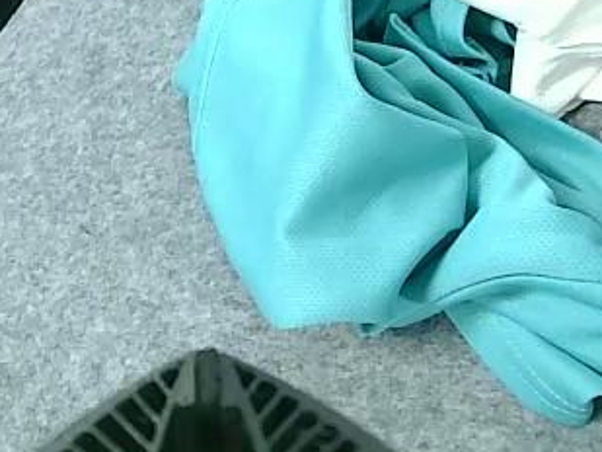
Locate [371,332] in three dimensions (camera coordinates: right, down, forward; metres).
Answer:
(0.021, 0.032, 0.269)

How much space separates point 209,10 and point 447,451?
0.18 metres

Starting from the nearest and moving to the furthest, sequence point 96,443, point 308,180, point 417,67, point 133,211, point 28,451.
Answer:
point 96,443
point 308,180
point 417,67
point 28,451
point 133,211

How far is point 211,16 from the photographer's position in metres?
0.33

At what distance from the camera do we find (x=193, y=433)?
12.1 cm

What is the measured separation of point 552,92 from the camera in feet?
0.95

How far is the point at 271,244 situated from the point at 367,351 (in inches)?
2.30

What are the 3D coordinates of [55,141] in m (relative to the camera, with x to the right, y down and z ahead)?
(-0.115, -0.040, 0.408)

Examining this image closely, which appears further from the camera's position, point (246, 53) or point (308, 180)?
point (246, 53)

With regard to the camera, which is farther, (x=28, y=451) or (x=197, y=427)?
(x=28, y=451)

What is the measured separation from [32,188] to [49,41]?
0.09m

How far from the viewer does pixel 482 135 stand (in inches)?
10.28

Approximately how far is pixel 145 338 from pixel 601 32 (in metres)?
0.19

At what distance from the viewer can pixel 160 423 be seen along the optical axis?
0.12 m

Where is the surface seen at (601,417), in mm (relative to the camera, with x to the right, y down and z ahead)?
(82, 53, 246)

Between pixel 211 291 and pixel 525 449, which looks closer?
pixel 525 449

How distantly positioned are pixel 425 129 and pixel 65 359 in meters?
0.17

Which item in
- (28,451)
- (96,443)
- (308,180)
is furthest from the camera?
(28,451)

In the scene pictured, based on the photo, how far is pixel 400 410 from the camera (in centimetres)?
27.1

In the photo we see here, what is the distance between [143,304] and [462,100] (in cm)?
14.3

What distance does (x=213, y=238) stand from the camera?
1.105 feet

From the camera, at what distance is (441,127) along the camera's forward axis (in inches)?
9.88

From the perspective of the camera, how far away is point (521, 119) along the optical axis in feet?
0.92
